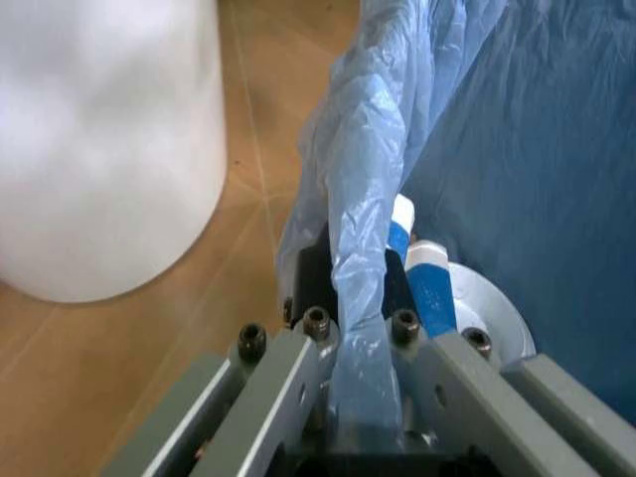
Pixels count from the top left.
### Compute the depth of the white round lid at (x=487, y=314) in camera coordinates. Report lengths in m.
0.232

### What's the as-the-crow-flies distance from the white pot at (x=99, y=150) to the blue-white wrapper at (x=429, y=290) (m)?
0.264

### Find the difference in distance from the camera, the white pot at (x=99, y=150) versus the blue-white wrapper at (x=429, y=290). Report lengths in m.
0.058

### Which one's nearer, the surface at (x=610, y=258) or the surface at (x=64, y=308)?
surface at (x=610, y=258)

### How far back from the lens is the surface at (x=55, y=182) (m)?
0.257

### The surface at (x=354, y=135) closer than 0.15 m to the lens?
Yes

